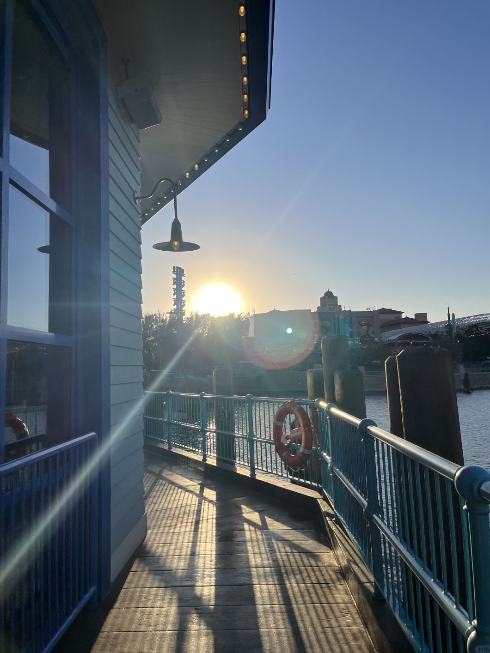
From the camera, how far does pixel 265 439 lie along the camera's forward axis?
21.6ft

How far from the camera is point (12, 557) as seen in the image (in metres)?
2.04

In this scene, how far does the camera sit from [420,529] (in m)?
2.10

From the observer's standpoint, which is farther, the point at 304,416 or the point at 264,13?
the point at 304,416

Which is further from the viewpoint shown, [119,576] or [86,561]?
[119,576]

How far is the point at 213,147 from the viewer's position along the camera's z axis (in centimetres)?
581

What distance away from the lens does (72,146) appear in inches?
133

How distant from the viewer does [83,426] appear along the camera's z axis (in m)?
3.29

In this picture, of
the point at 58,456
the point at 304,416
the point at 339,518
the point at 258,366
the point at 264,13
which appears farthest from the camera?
the point at 258,366

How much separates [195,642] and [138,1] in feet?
13.4

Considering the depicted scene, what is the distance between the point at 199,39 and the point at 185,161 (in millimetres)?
2457

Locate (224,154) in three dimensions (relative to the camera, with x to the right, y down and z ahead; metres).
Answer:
(-0.25, -2.08, 5.99)

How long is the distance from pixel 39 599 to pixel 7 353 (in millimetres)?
1132

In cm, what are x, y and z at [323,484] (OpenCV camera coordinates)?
(82, 165, 519)

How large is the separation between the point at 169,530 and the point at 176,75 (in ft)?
14.0

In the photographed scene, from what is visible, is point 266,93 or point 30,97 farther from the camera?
point 266,93

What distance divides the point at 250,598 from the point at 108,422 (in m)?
1.50

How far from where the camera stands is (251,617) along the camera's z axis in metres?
3.00

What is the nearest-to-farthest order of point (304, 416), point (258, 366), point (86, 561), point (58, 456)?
point (58, 456), point (86, 561), point (304, 416), point (258, 366)

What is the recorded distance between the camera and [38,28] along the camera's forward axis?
9.51ft

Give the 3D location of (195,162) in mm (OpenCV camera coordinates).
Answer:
(-620, -2065, 6268)

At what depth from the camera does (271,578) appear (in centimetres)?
357

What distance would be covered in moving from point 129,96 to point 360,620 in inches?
167
